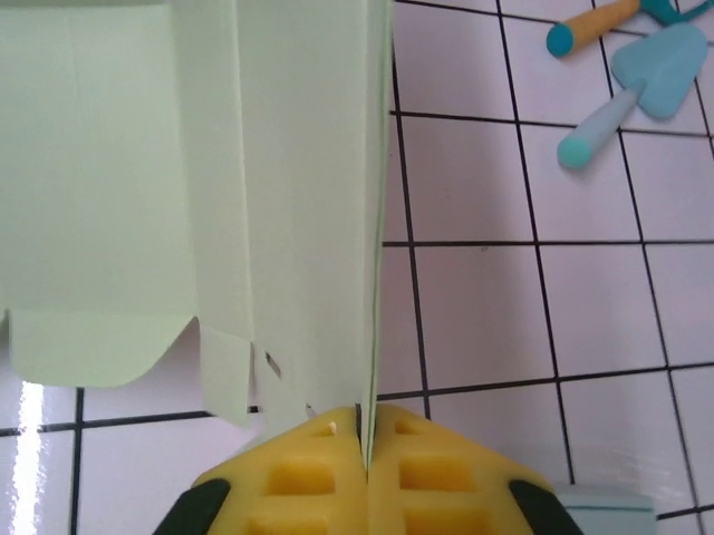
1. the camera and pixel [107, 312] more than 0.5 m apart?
nope
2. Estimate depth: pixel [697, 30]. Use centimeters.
38.2 cm
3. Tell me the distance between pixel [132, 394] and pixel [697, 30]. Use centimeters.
52.4 cm
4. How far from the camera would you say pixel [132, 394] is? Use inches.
9.5 in
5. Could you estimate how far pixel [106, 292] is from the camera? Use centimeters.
20.8 cm
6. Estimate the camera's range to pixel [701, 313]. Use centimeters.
35.2 cm
